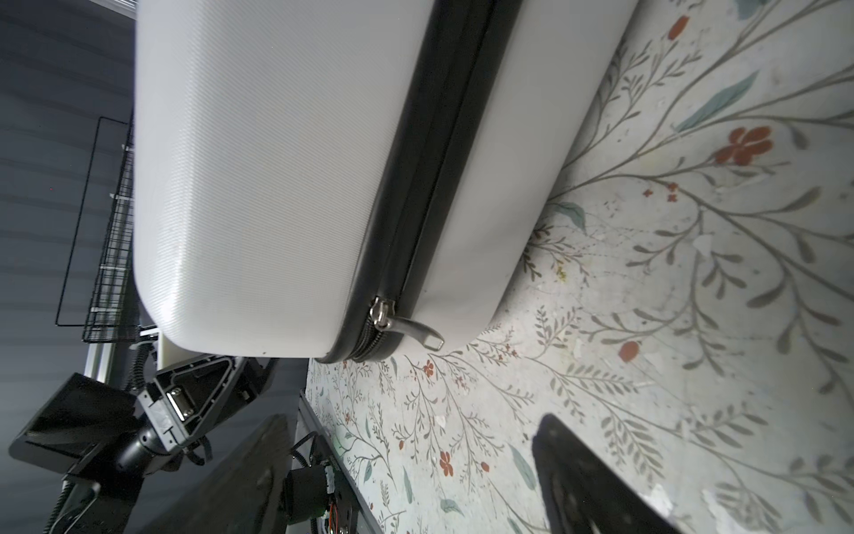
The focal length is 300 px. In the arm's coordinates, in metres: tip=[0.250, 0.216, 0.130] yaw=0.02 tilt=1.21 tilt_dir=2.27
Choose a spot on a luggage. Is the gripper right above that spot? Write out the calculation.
Luggage: pixel (354, 138)
Where the gripper would land: (607, 409)
Offset right in the image ≈ -0.001 m
Offset up in the image ≈ 0.098 m
Image right, in the arm's axes = (cos(yaw), sin(yaw)) = (cos(0.02), sin(0.02)) = (1.000, 0.020)
Image up, in the arm's axes = (-sin(yaw), cos(yaw)) = (-0.020, 1.000)
Move = offset right * image right + offset up * image up = -0.001 * (1.000, 0.020) + 0.098 * (-0.020, 1.000) = (-0.003, 0.098) m
Goal = tip + move = (0.250, 0.216) + (-0.003, 0.098) = (0.247, 0.314) m
Length of the move = sqrt((-0.003)^2 + 0.098^2) = 0.098 m
Lined up (within 0.02 m)? 0.098 >= 0.02, so no
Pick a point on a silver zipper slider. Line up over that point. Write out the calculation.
Silver zipper slider: pixel (387, 323)
Where the gripper would land: (607, 409)
Offset right in the image ≈ -0.044 m
Offset up in the image ≈ 0.040 m
Image right, in the arm's axes = (cos(yaw), sin(yaw)) = (cos(0.02), sin(0.02)) = (1.000, 0.020)
Image up, in the arm's axes = (-sin(yaw), cos(yaw)) = (-0.020, 1.000)
Move = offset right * image right + offset up * image up = -0.044 * (1.000, 0.020) + 0.040 * (-0.020, 1.000) = (-0.045, 0.039) m
Goal = tip + move = (0.250, 0.216) + (-0.045, 0.039) = (0.205, 0.255) m
Length of the move = sqrt((-0.045)^2 + 0.039^2) = 0.060 m
Lined up already (within 0.02 m)? 0.060 >= 0.02, so no
